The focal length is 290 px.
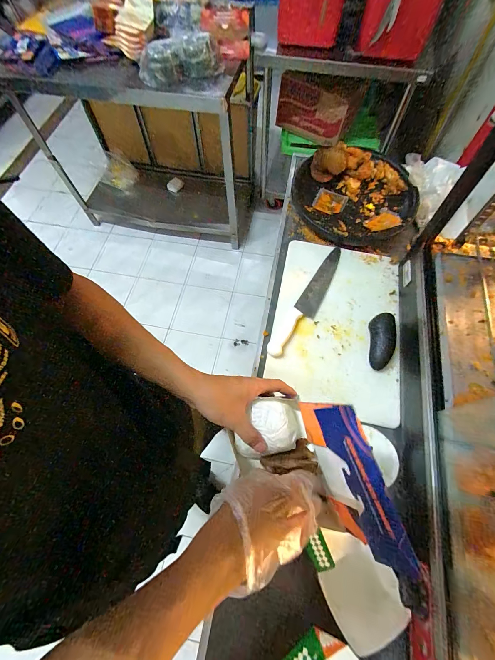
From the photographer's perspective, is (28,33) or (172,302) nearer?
(28,33)

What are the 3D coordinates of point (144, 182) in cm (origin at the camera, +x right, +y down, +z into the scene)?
(-66.9, -95.5, 184.9)

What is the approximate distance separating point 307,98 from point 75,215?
1.535 metres

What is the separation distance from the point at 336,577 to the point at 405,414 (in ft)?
1.148

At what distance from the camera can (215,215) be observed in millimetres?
1696

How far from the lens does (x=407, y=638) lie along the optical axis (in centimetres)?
44.0

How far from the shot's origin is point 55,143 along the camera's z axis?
184.5 cm

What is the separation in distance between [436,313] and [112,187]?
202.2cm

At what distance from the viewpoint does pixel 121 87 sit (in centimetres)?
102.4

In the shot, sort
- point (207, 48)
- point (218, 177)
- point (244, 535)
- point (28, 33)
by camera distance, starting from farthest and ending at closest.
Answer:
point (218, 177), point (28, 33), point (207, 48), point (244, 535)

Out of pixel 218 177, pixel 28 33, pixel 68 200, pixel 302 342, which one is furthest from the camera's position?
pixel 68 200

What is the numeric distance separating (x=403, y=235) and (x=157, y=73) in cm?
98.6

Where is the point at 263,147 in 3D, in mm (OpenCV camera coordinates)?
(96, -1068, 1672)

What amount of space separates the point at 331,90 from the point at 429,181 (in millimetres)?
658

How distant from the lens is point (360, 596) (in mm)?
525

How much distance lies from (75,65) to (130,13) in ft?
0.892

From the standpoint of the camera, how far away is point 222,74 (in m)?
1.036

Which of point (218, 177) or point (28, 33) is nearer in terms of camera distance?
point (28, 33)

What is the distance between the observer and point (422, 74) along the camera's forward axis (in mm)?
752

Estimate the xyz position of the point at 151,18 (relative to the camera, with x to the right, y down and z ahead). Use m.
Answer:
(-0.348, -1.126, 1.031)

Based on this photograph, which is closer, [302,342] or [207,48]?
[302,342]

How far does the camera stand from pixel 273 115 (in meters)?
1.454

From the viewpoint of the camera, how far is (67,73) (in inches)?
42.93
